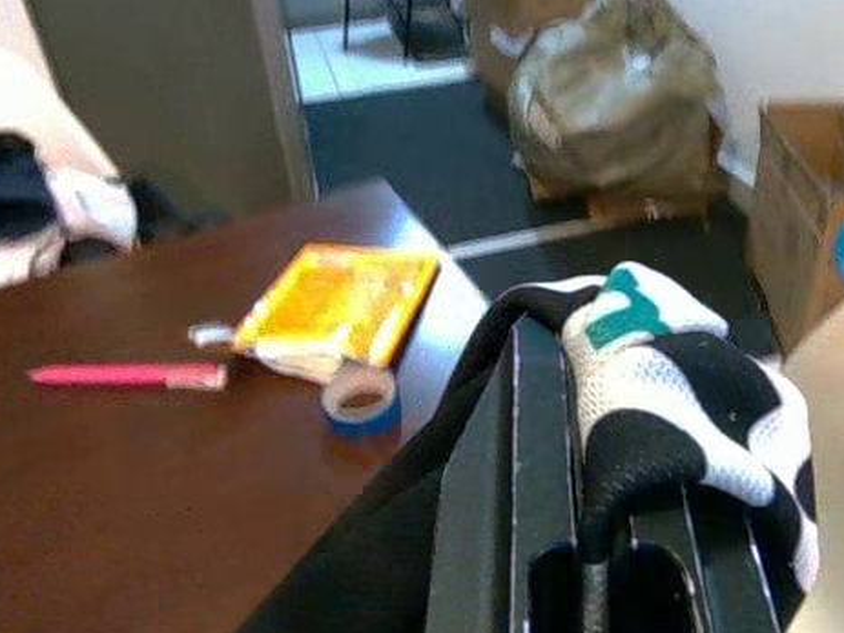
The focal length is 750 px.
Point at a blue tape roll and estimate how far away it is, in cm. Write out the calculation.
Position in the image: (352, 422)
Edge pixels: (323, 406), (395, 394)
Apparent span = sqrt((395 - 323)^2 + (406 - 394)^2) = 73 px
True span: about 4.6 cm
Depth = focal length * true span / apparent span = 750 * 4.6 / 73 = 47.3 cm
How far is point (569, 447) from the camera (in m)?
0.074
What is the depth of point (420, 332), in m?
0.550
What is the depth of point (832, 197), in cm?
124.6
